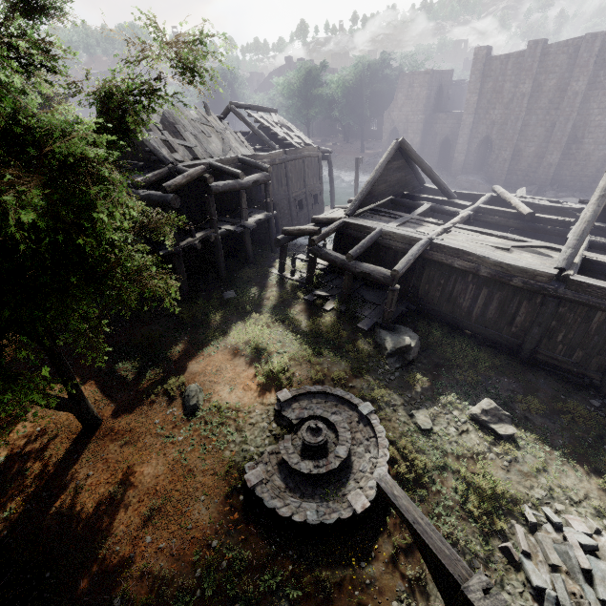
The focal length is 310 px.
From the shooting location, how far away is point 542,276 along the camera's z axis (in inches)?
418

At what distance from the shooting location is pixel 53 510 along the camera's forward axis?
7874mm

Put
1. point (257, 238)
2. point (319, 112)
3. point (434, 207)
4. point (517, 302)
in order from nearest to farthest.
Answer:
point (517, 302) → point (434, 207) → point (257, 238) → point (319, 112)

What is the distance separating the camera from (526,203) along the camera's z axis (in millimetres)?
17357

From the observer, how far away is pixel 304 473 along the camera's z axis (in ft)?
26.1

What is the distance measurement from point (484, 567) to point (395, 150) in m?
17.3

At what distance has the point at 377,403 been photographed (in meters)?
10.5

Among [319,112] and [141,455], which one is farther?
[319,112]

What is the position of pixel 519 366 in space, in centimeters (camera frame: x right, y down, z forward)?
(820, 241, 1158)

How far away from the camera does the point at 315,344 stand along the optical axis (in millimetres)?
12997

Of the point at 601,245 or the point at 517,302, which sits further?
the point at 601,245

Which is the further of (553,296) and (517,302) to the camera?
(517,302)

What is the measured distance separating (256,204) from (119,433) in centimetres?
1590

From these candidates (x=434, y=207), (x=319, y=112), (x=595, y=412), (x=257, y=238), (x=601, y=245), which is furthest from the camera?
(x=319, y=112)

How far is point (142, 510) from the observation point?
7851mm

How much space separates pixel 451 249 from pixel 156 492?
13008 millimetres

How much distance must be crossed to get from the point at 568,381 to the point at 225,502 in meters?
12.3

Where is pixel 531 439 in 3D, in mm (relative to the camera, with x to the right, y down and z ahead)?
(6957, 4159, 9344)

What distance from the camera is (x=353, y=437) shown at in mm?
9020

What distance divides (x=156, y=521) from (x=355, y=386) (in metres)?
6.96

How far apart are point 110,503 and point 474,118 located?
146 ft

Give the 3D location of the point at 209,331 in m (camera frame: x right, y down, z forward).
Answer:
(-4.13, 1.25, 13.45)

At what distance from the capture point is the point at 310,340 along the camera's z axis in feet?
43.2
